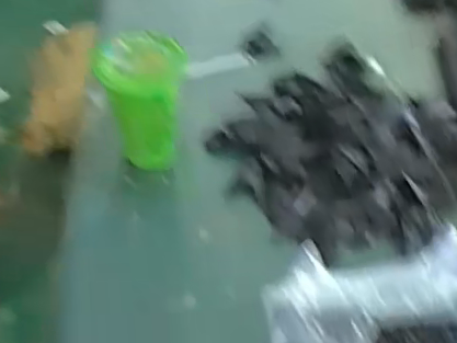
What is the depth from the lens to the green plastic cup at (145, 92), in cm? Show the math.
Edge pixels: (139, 31), (139, 169)
True span parallel to the image plane: about 14.0 cm
Span in pixels = 169 - 31 = 138 px
Focal length: about 640 px
Depth = focal length * true span / span in pixels = 640 * 14.0 / 138 = 64.9 cm
